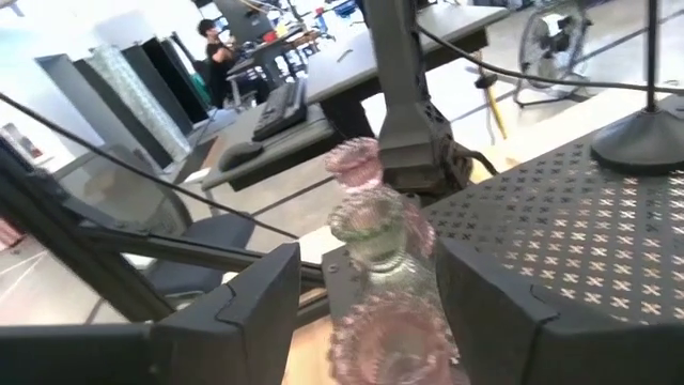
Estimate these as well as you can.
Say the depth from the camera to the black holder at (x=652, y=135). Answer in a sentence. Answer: The distance from the camera to the black holder at (x=652, y=135) is 0.23 metres.
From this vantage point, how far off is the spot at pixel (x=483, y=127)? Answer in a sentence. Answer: The image puts the spot at pixel (x=483, y=127) at a depth of 2.32 metres.
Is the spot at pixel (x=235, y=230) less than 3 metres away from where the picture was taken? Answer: Yes.
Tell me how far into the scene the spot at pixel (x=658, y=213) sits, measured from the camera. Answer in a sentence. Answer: From where the picture was taken, the spot at pixel (x=658, y=213) is about 0.21 metres away.
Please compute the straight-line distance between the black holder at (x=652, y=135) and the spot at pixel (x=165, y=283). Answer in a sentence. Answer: A straight line from the black holder at (x=652, y=135) to the spot at pixel (x=165, y=283) would be 1.59 metres long.
